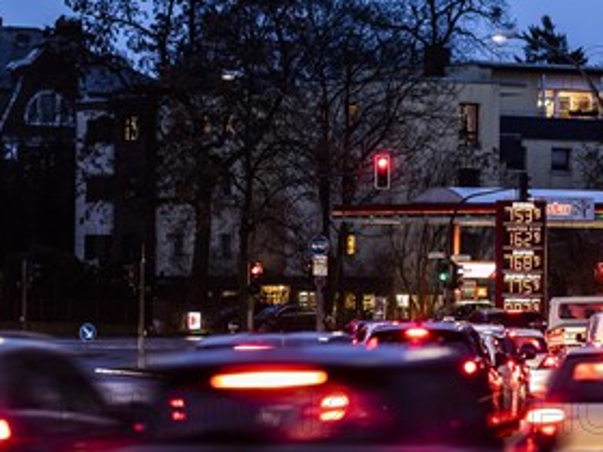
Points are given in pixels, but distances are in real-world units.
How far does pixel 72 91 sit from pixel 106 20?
3455 millimetres

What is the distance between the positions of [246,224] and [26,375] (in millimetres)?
52668

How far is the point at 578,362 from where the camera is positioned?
16.6 m

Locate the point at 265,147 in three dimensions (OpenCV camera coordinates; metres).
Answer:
(-1.20, -2.65, 67.57)

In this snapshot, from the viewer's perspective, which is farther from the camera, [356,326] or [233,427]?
[356,326]

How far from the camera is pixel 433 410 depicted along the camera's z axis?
939cm

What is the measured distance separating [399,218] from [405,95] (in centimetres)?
491

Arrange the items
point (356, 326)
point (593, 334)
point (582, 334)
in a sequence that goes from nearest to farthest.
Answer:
1. point (356, 326)
2. point (593, 334)
3. point (582, 334)

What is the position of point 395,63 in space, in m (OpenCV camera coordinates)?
(3.41, -5.92, 73.08)

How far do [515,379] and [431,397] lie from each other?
2032cm

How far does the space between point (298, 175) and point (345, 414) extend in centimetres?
6174

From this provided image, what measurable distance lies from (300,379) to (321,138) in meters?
58.8

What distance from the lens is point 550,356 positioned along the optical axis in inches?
1839

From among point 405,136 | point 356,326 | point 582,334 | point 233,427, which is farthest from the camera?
point 405,136

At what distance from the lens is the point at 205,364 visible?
970cm

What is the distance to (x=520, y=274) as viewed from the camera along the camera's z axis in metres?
62.7

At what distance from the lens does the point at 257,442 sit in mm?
9178

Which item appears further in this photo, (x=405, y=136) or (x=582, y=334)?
(x=405, y=136)

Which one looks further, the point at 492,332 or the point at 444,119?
the point at 444,119

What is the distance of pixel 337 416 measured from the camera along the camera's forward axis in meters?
9.25

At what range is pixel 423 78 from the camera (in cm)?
7495

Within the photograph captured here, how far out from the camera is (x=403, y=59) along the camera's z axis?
76791mm

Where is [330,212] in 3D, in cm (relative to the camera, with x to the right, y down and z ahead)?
(100, -48, 6871)
